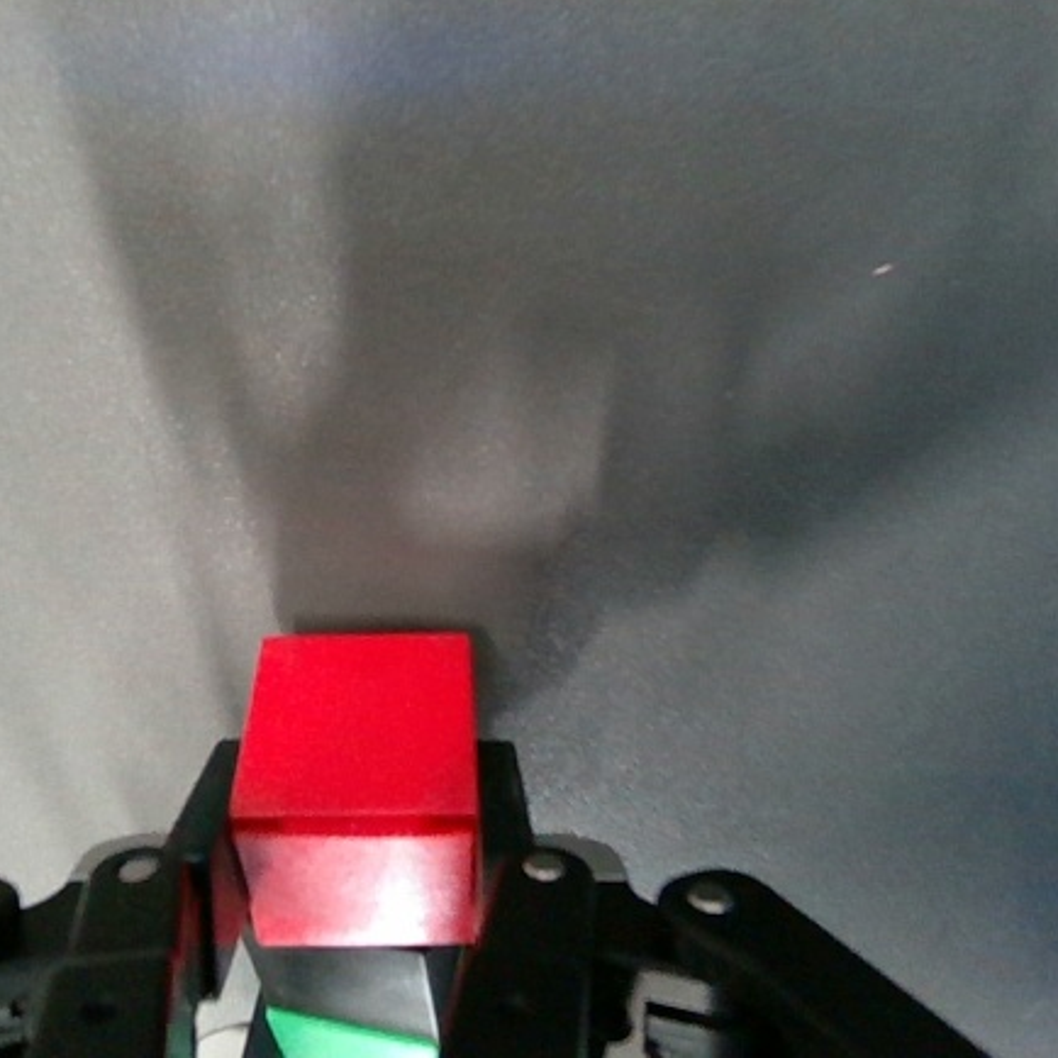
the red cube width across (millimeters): 34
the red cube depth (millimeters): 132
